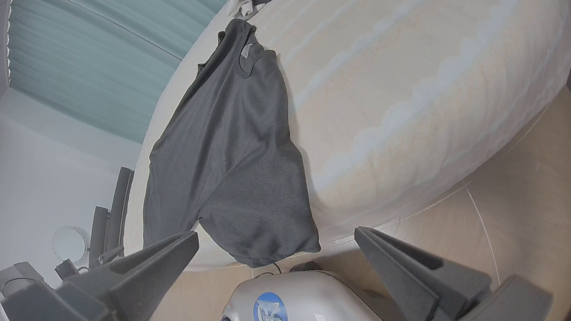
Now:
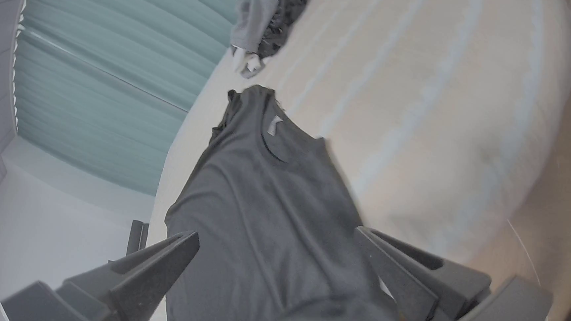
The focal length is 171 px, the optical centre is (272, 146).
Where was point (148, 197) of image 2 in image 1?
[136, 144]
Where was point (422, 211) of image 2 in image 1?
[353, 117]
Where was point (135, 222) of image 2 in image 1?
[123, 169]
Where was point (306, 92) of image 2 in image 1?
[284, 30]
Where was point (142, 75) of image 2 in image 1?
[139, 20]
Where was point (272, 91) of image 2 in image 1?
[255, 28]
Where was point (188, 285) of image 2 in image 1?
[160, 210]
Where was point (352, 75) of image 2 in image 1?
[323, 16]
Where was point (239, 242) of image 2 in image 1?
[204, 159]
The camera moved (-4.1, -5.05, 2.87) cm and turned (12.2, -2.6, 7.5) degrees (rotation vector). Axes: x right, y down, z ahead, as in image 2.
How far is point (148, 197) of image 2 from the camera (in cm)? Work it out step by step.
Same point in image 1: (136, 144)
Lens distortion: too large to triangulate
Depth ≈ 223.7 cm
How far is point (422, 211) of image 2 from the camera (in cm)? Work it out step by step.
Same point in image 1: (353, 117)
Lens distortion: too large to triangulate
Depth ≈ 9.2 cm
